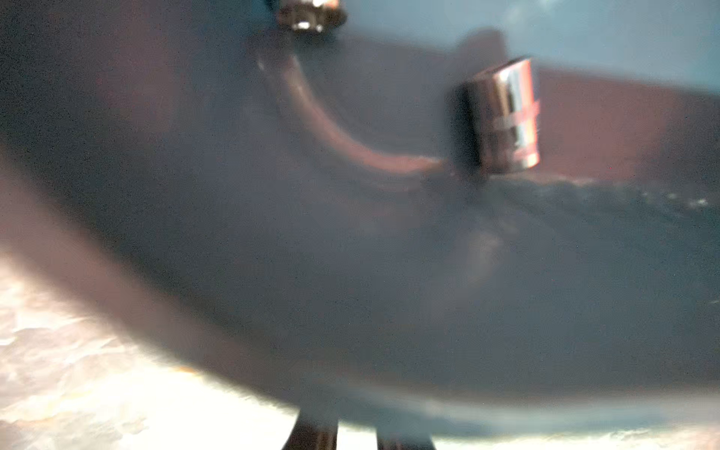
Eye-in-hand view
pixel [113, 289] distance from viewpoint (millimetres): 82
pixel [83, 197] distance from viewpoint (millimetres): 73
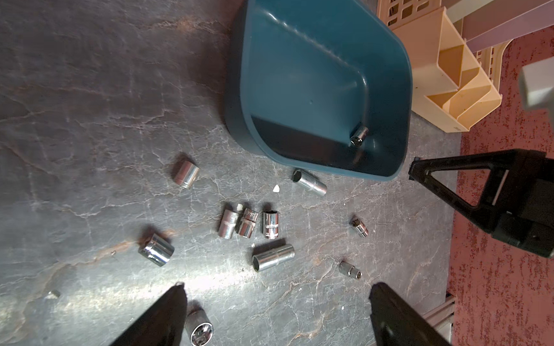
pixel [112, 31] distance from viewpoint (millimetres): 159
pixel [468, 21] distance from viewpoint (millimetres): 306
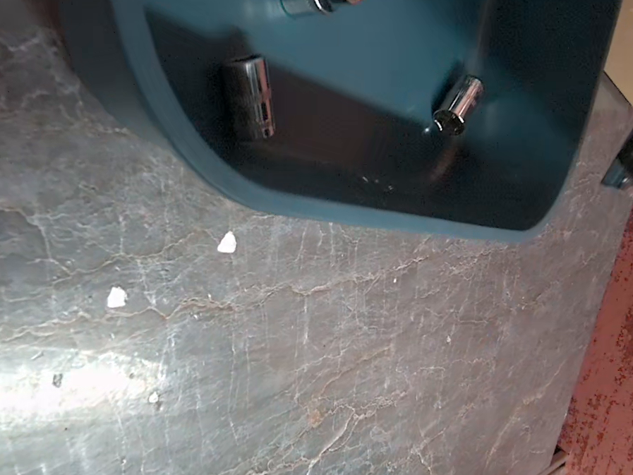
pixel [86, 273] distance from viewpoint (millimetres): 148
pixel [283, 342] distance from viewpoint (millimetres): 224
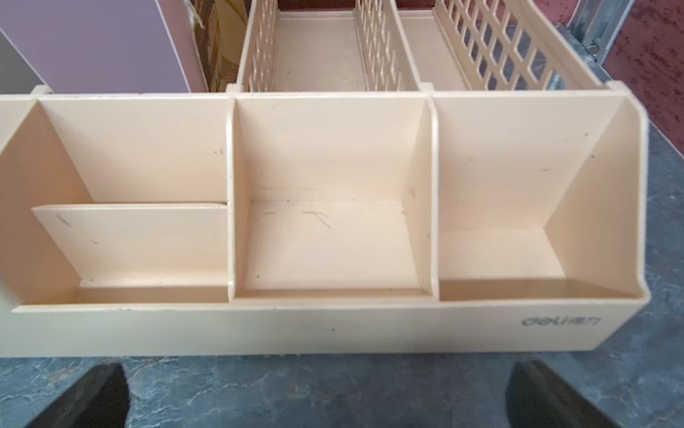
pixel [249, 231] distance from viewpoint (millimetres): 195
pixel [249, 275] distance from viewpoint (millimetres): 186
